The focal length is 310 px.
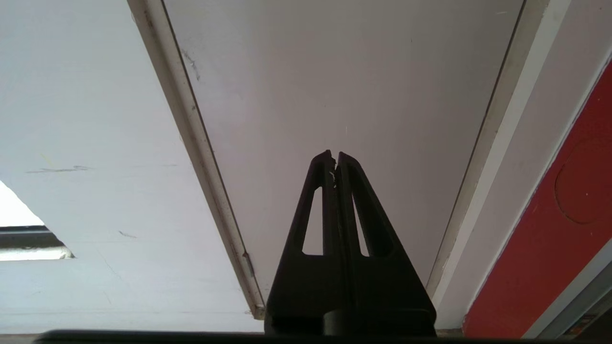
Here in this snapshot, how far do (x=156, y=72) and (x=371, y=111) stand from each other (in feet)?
1.151

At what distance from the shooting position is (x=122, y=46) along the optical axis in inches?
17.40

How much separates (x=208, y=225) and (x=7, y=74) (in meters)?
0.424

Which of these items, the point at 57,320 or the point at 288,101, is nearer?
the point at 288,101

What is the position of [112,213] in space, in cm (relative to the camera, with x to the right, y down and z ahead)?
(-43.0, 9.0, 67.7)

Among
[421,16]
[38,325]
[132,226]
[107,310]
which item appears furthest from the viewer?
[38,325]

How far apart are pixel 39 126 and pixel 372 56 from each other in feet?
1.898

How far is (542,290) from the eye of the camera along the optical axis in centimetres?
58.1

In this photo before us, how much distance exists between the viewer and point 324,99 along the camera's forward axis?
52.2 centimetres

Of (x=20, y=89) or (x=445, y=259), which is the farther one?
(x=445, y=259)

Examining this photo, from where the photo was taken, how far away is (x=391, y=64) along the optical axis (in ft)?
1.581

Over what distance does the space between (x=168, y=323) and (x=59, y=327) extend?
1.440 feet

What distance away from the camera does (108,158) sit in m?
0.575

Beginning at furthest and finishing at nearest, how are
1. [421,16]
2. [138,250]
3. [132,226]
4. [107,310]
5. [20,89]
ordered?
[107,310] → [138,250] → [132,226] → [20,89] → [421,16]

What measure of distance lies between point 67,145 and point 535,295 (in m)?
0.937

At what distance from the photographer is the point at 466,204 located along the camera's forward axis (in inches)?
26.51

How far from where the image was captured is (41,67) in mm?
464

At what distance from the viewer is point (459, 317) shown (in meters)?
0.938

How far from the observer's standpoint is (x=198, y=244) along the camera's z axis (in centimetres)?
74.4

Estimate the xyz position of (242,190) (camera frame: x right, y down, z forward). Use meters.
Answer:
(-0.138, 0.036, 0.664)

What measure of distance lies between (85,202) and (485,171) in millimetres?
830

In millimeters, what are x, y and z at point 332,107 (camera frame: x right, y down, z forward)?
(44, -113, 531)
